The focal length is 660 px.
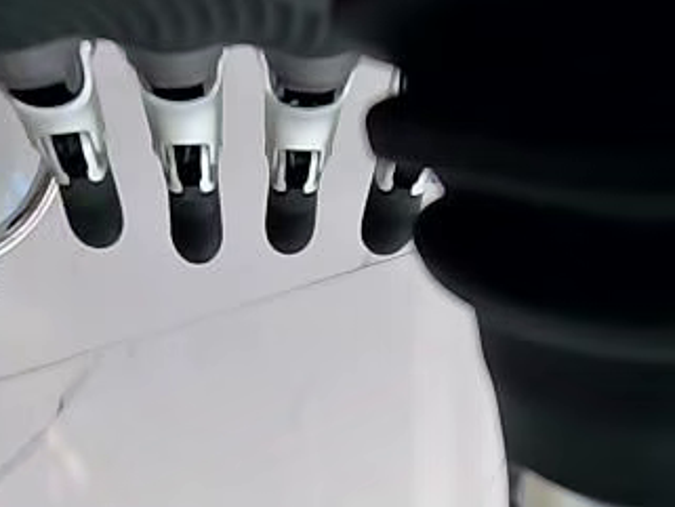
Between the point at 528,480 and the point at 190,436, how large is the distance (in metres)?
0.714

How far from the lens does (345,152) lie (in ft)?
2.626

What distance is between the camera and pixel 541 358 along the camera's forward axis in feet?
0.187

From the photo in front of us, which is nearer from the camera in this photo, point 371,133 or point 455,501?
point 371,133

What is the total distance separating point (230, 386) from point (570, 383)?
723mm

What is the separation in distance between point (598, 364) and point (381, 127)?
31 millimetres

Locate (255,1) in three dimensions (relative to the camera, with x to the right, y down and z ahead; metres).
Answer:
(-0.009, -0.026, 0.074)

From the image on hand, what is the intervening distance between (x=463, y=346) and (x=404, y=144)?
3.128 feet

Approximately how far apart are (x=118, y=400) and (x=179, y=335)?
0.317 feet

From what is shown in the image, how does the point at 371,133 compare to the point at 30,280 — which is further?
the point at 30,280

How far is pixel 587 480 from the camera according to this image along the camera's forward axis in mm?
58

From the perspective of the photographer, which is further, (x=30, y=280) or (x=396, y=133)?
(x=30, y=280)

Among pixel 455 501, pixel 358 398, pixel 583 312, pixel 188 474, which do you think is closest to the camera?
pixel 583 312

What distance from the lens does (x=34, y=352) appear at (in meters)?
0.610

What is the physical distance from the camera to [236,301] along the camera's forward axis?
0.738m

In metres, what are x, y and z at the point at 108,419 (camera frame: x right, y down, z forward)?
(-0.247, 0.176, 0.663)

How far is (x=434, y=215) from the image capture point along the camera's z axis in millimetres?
64

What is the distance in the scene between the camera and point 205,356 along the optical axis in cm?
72.3

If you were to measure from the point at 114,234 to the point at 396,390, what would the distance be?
78.8 cm

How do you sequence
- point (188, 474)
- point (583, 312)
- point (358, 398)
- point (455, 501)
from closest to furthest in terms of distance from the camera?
point (583, 312)
point (188, 474)
point (358, 398)
point (455, 501)

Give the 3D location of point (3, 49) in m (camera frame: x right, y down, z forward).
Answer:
(-0.043, -0.026, 0.087)

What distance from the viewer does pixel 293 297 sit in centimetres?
78.7

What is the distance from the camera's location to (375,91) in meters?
0.807
